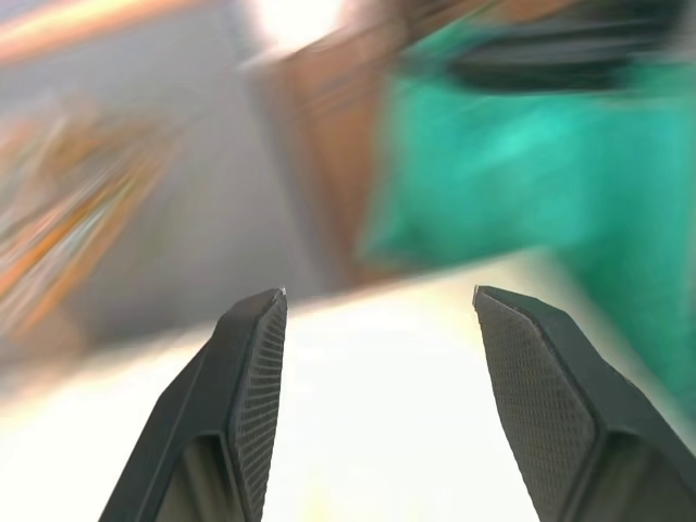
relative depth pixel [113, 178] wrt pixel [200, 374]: 34.8 centimeters.
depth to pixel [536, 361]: 7.4 centimeters.
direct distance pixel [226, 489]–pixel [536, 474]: 5.2 centimeters.
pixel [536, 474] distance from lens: 7.4 centimeters.
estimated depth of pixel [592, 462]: 6.0 centimeters.
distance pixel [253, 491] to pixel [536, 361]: 5.2 centimeters.
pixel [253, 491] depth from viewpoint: 7.0 centimeters.
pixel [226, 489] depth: 6.5 centimeters.
